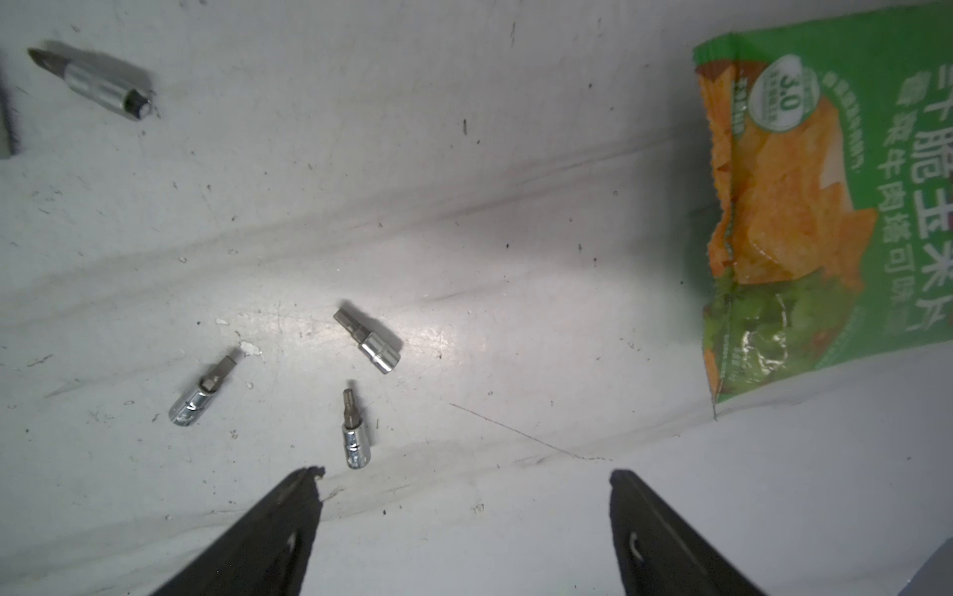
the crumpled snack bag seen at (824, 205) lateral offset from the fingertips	right: 125 millimetres
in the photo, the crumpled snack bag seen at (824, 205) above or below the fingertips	above
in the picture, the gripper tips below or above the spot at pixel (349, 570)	above
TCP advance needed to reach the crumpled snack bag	57 millimetres
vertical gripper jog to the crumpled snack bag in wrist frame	up: 63 millimetres
